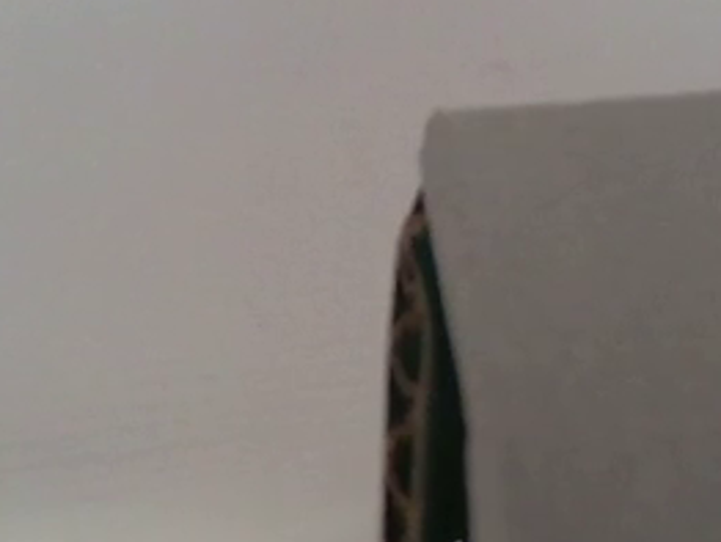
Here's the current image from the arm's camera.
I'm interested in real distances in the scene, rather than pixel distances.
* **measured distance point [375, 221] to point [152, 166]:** 51 millimetres
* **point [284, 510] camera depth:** 223 millimetres
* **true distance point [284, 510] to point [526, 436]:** 159 millimetres
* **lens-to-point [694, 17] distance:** 287 millimetres
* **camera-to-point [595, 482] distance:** 67 millimetres
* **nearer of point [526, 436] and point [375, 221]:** Point [526, 436]
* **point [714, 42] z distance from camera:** 286 millimetres
